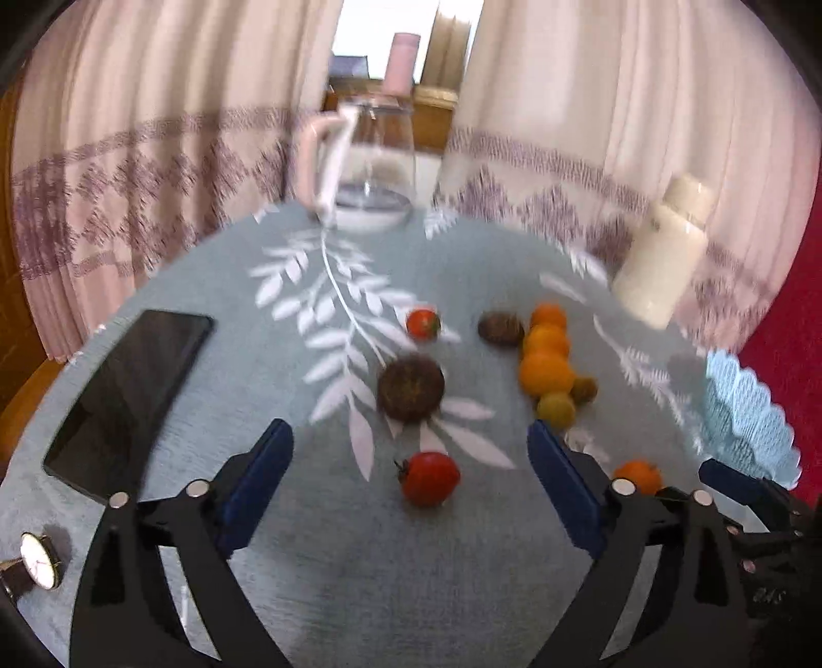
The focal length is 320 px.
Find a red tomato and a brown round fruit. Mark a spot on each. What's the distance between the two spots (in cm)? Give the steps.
Red tomato: at (429, 477), depth ≈ 13.9 cm
Brown round fruit: at (411, 388), depth ≈ 18.4 cm
Gap across the image ≈ 3.7 cm
Depth gap = 18.4 - 13.9 = 4.5 cm
Total distance = sqrt(gap across the image^2 + depth gap^2) = sqrt(3.7^2 + 4.5^2) = 5.8 cm
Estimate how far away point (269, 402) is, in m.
0.176
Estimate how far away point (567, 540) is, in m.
0.133
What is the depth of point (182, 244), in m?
0.609
